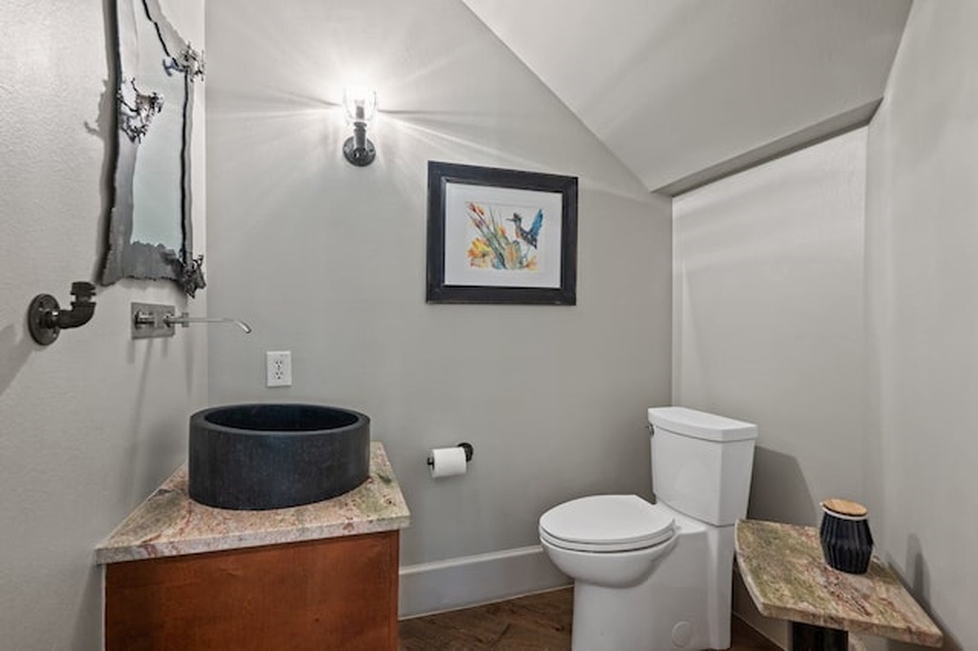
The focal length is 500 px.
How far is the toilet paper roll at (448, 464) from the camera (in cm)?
195.0
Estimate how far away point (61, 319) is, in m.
0.772
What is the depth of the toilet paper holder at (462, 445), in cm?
207.0
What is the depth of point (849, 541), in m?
1.213
